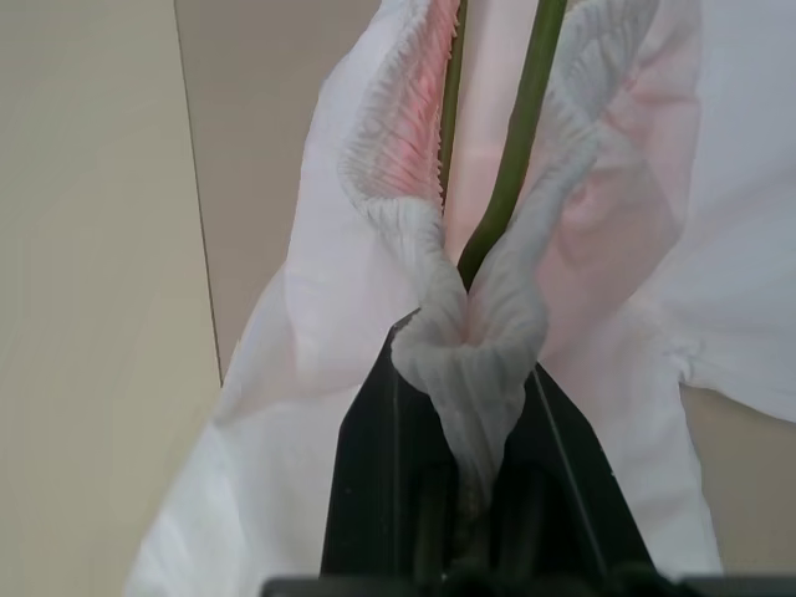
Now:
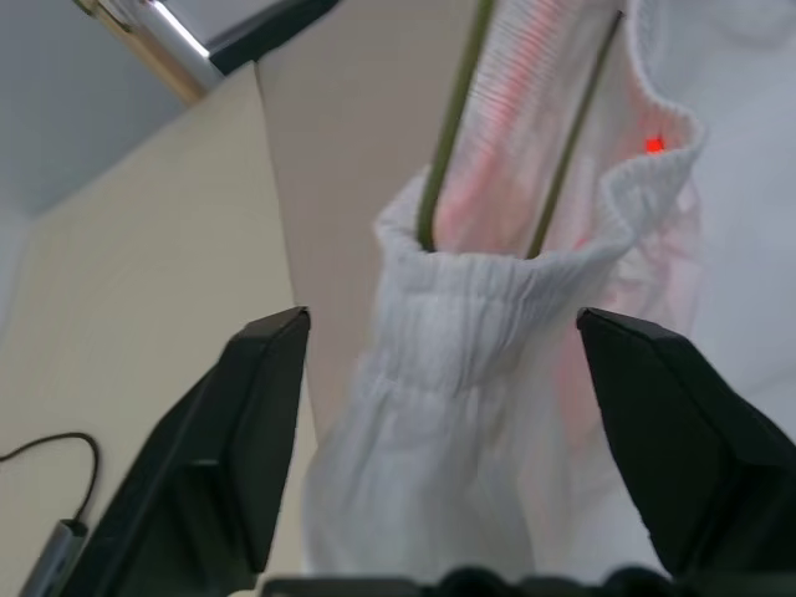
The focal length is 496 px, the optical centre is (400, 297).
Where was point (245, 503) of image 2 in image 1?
on the gripper
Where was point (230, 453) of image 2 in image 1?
on the gripper
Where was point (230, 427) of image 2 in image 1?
on the gripper
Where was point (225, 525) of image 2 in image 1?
on the gripper
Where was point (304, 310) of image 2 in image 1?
on the gripper
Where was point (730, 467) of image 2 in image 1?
on the gripper
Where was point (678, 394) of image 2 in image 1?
on the gripper
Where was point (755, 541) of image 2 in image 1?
on the gripper
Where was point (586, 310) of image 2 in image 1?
on the gripper
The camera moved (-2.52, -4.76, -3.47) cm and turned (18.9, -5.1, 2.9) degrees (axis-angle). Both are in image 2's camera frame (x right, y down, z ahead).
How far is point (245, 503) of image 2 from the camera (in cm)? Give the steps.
Same point in image 1: it moves with the camera, so can't triangulate
Estimated depth ≈ 6.6 cm
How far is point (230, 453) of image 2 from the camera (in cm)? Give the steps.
Same point in image 1: it moves with the camera, so can't triangulate
Estimated depth ≈ 6.2 cm
